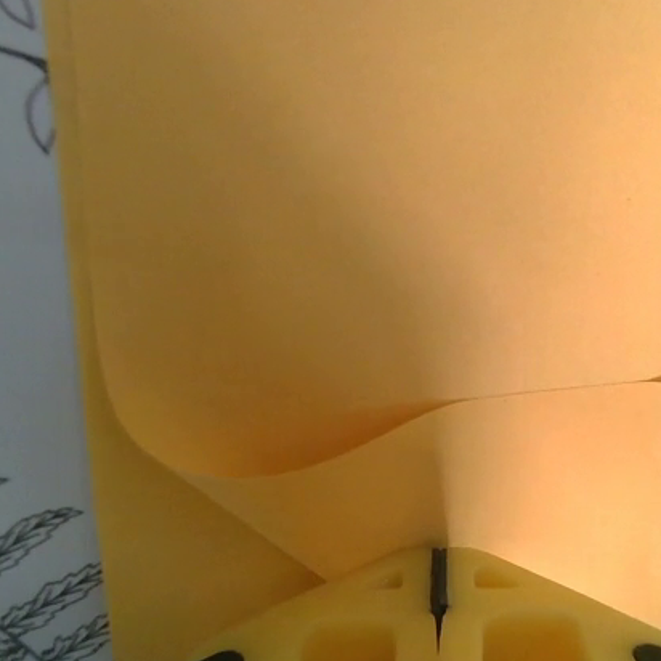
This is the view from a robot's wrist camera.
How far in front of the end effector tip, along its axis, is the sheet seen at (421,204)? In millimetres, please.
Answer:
approximately 6 mm
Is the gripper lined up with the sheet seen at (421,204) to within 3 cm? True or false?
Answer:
false
